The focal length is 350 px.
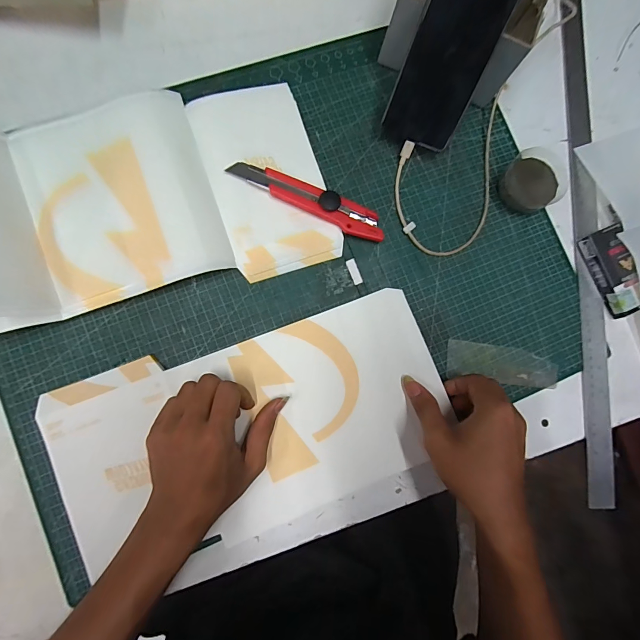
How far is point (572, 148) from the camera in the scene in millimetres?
420

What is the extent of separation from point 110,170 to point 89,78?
0.415ft

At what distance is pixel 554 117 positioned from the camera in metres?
0.426

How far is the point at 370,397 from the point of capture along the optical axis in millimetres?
346

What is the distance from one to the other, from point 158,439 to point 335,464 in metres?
0.164

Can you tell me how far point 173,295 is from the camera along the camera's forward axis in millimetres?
345

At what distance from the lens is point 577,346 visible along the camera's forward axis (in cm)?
38.6

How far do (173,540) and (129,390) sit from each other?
0.438 ft

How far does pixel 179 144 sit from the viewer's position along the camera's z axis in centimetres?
34.3

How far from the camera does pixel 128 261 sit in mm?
324

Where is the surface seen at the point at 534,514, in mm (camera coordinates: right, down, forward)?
(635, 576, 1029)

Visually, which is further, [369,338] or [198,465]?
[369,338]

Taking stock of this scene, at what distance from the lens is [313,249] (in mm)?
361

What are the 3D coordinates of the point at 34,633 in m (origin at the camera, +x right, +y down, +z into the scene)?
(-0.252, 0.277, 0.307)

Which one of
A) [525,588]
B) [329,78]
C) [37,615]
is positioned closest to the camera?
[525,588]

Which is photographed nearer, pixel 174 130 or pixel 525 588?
pixel 525 588

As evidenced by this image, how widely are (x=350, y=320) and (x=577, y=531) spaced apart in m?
1.304

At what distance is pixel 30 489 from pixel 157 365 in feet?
0.507

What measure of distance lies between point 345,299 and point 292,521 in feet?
0.736

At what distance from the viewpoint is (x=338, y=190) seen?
378 millimetres

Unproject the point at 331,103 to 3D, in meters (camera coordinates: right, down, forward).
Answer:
(0.012, -0.242, 0.389)

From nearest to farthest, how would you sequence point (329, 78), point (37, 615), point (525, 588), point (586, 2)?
point (525, 588) → point (37, 615) → point (329, 78) → point (586, 2)
